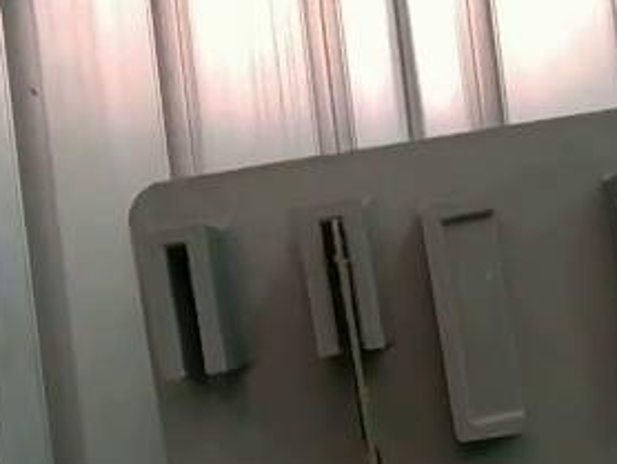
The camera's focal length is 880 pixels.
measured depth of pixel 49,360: 236 mm
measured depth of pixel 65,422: 234 mm
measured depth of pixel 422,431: 215 mm
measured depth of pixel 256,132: 234 mm
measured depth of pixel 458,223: 212 mm
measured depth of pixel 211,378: 222 mm
